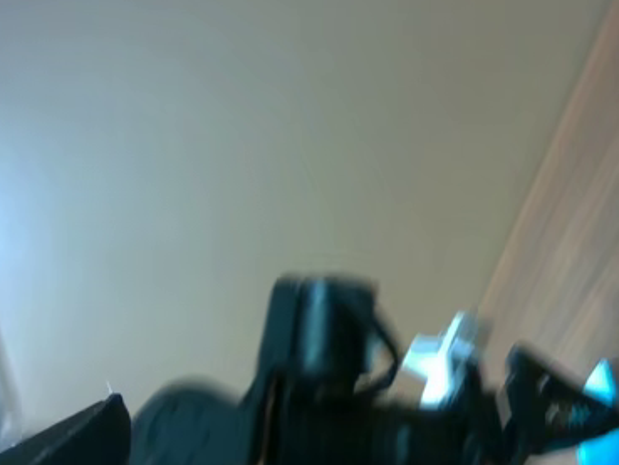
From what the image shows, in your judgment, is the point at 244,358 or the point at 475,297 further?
the point at 244,358

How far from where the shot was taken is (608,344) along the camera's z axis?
376mm

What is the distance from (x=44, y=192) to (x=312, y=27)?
1.433 ft

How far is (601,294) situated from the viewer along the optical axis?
1.320 feet

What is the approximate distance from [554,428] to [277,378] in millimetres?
160

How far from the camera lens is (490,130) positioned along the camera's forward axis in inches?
24.09

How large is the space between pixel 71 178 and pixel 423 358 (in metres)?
0.562

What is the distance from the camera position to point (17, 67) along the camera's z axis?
2.207ft

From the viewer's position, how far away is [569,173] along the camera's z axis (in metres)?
0.514

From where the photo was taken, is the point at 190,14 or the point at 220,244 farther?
the point at 220,244

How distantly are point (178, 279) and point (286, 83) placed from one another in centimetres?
36.5

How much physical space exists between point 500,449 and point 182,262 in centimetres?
61.3

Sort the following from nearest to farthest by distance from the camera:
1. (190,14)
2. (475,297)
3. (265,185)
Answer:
(190,14) < (265,185) < (475,297)

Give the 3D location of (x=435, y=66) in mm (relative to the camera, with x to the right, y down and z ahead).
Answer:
(138, -182, 579)

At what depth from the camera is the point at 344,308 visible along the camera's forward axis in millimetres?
332

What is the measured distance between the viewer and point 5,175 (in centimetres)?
77.2

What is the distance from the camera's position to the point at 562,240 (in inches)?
19.76

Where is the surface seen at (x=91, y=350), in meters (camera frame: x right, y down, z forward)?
(-0.363, 0.199, 0.986)

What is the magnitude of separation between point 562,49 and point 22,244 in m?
0.770

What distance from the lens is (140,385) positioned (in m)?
1.023

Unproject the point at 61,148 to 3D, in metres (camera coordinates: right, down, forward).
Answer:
(-0.305, -0.105, 0.731)

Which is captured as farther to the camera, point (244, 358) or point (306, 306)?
point (244, 358)

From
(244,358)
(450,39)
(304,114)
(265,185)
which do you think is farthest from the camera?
(244,358)
